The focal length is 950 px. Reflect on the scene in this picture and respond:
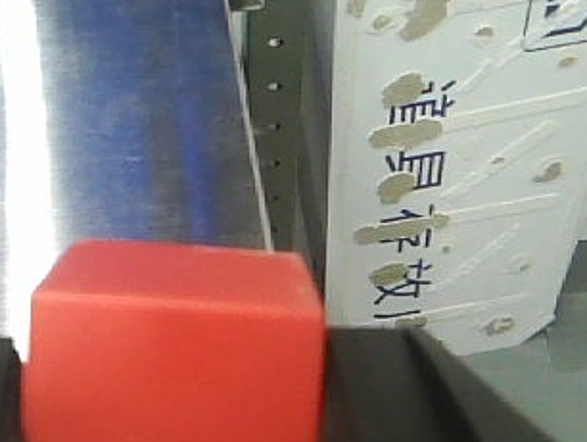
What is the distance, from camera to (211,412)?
3.92 inches

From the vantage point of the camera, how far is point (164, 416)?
0.099 m

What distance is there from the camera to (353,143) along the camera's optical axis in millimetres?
943

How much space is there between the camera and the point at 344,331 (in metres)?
0.110

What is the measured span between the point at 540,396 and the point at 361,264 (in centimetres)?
33.1

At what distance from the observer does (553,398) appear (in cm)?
125.6

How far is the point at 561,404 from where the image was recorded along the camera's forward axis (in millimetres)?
1250

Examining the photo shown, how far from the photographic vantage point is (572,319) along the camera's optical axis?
132.2 cm

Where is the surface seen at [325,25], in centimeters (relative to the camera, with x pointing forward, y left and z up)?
(86.4, -2.9, 17.7)

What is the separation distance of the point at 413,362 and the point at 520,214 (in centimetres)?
100.8

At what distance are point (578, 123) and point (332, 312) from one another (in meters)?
0.343

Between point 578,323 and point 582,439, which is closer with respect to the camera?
point 582,439

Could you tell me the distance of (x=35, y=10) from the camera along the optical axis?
1.416 ft

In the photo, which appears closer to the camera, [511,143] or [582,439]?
[511,143]

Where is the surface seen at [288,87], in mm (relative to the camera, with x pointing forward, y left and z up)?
(825, 4, 116)

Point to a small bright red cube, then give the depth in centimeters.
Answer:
[171, 404], 9.9 centimeters

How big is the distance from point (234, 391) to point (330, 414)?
0.011m

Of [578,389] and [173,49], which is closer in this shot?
[173,49]
